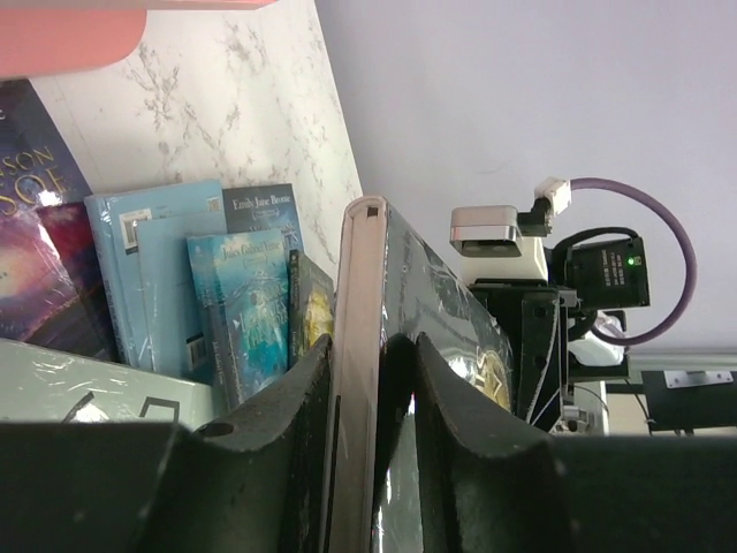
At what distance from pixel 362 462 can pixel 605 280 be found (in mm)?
298

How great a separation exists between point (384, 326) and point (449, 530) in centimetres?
6.8

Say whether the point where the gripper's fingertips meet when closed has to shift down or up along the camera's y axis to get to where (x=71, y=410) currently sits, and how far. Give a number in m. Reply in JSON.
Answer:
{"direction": "down", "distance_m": 0.073}

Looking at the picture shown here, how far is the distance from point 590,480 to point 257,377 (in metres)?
0.454

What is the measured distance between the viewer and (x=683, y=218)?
751 millimetres

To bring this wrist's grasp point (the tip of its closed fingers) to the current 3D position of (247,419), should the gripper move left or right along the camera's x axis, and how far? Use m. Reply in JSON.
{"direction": "left", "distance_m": 0.021}

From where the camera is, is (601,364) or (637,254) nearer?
(637,254)

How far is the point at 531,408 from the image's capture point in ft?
0.935

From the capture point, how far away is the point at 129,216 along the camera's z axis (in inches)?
14.03

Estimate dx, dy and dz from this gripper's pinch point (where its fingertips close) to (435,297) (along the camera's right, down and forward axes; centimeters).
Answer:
(2.6, -1.1, 3.1)

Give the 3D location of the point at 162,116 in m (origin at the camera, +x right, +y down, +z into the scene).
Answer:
(-0.216, -0.164, 0.454)

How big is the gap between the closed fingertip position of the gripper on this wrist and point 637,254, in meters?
0.280

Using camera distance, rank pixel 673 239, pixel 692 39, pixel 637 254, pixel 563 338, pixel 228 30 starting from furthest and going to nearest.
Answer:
1. pixel 673 239
2. pixel 692 39
3. pixel 228 30
4. pixel 637 254
5. pixel 563 338

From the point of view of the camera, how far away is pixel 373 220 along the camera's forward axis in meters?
0.142

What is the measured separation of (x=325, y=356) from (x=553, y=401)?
9.38 inches

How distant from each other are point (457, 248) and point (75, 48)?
0.331m

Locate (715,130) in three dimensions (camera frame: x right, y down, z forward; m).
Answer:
(0.521, -0.226, 0.684)

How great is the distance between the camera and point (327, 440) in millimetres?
113

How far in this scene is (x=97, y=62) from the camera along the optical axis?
362 millimetres

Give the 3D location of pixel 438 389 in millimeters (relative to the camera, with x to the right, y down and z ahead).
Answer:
(13, 23, 94)

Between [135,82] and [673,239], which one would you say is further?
[673,239]

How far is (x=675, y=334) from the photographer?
845 millimetres

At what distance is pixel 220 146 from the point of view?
1.727ft

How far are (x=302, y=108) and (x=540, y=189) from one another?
20.10 inches

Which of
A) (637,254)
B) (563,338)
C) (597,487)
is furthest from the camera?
(637,254)

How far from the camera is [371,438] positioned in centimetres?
11.9
